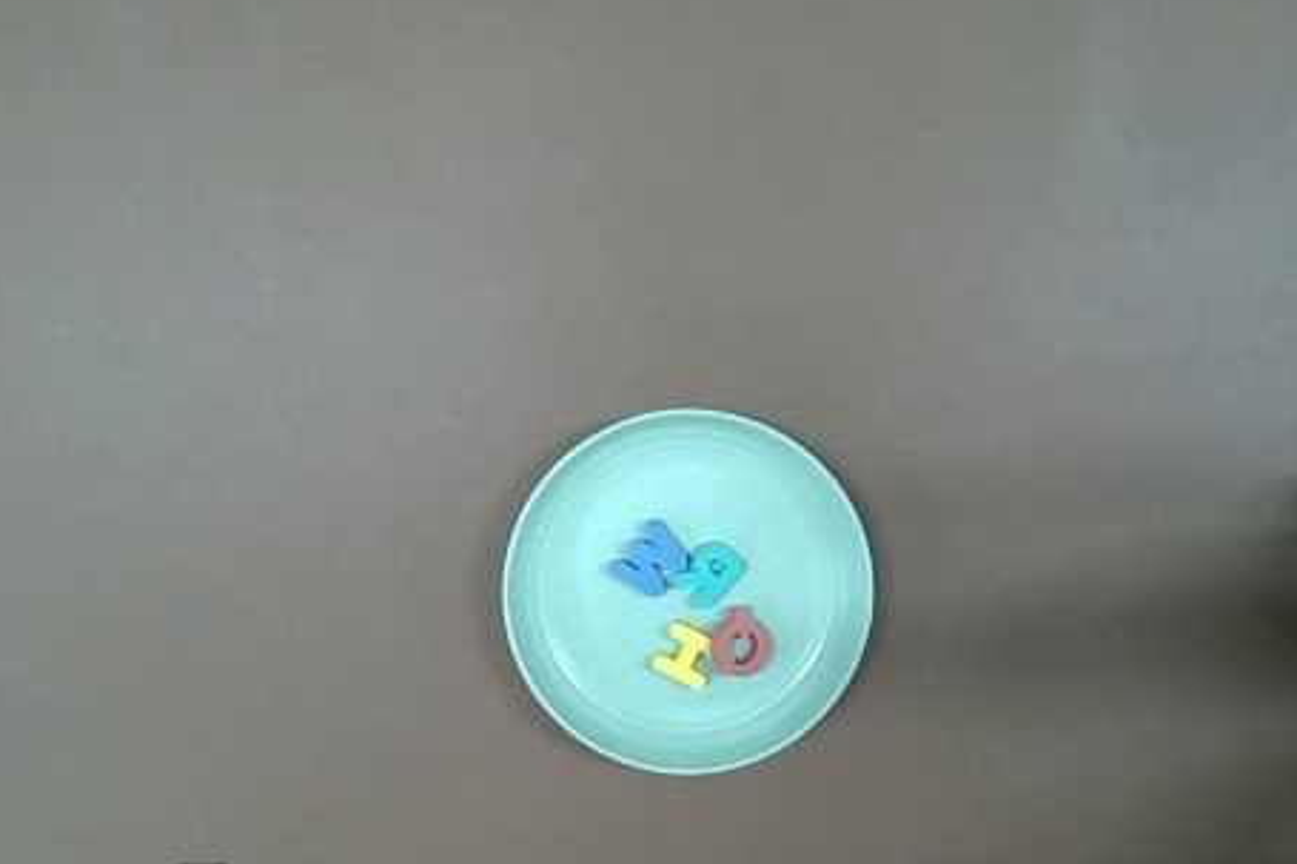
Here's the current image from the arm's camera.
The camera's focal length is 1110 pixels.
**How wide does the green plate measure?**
approximately 7.9 in

